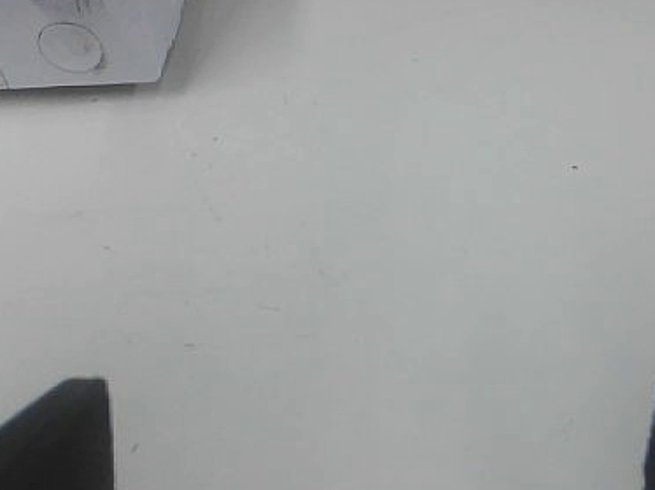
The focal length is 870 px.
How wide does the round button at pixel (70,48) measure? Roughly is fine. 4cm
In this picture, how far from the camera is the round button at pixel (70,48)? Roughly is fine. 51cm
